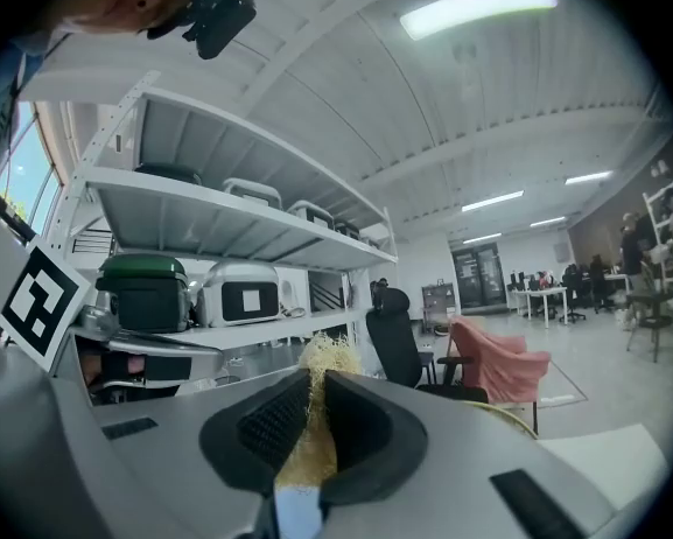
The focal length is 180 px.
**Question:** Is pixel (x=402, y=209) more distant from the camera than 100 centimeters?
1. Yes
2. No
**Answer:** 1.

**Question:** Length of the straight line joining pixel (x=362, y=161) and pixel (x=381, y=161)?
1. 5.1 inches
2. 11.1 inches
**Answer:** 2.

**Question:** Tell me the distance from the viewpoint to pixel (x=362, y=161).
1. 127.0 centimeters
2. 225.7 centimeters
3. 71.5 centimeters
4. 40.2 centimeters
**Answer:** 2.

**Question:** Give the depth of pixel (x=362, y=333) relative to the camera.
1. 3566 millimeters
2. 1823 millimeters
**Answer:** 2.

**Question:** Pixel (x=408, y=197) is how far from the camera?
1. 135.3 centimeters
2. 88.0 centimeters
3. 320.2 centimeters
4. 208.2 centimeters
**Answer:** 3.

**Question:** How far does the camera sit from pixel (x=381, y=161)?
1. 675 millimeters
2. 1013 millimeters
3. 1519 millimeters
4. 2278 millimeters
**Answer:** 4.

